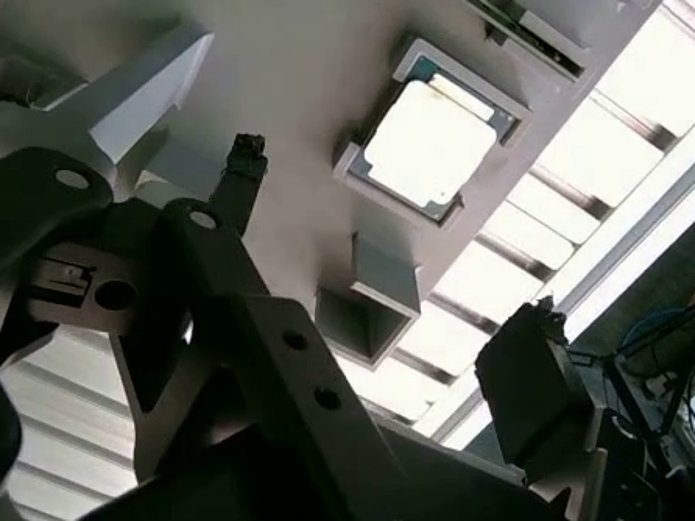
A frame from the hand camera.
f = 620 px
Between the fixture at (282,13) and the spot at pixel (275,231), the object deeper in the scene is the spot at pixel (275,231).
